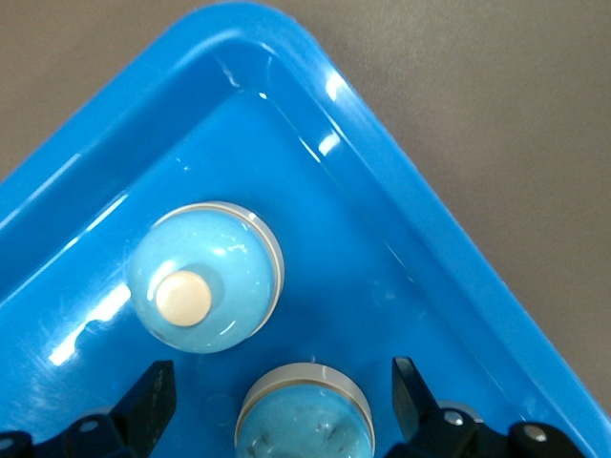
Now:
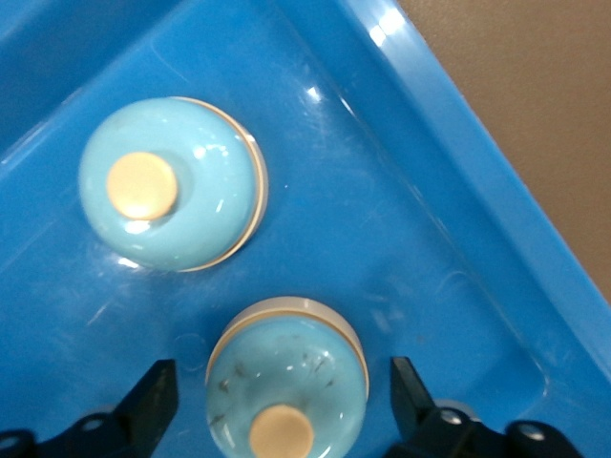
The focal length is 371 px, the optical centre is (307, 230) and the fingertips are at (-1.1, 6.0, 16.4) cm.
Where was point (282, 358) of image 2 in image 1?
[300, 428]
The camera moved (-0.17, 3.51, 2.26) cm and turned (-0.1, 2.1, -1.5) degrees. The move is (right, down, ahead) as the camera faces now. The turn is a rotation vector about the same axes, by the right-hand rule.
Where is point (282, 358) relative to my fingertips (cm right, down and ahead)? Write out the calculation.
Same point in image 1: (300, 428)
Lens distortion: small
With the camera's turn undone = (300, 428) rotated by (0.1, -2.1, 1.5) degrees = (281, 427)
Parallax in y = 427 - 358 = 69 px
Pixels from centre = 427 - 230 = 197 px
Depth = (focal length * move down - pixels from centre * move ahead) / parallax = (371 * 3.51 - 197 * 2.26) / 69 = (1302.21 - 445.22) / 69 = 856.99 / 69 = 12.4 cm
Right of the camera = (x - centre x) * depth / focal length = (282 - 307) * 12.4 / 371 = -0.8 cm
Down from the camera = (y - centre y) * depth / focal length = (358 - 230) * 12.4 / 371 = 4.3 cm
Offset = (right, down, depth) - fingertips = (-0.8, 4.3, 12.4) - (-1.1, 6.0, 16.4) = (0.3, -1.7, -4.0) cm
Between the fingers? no
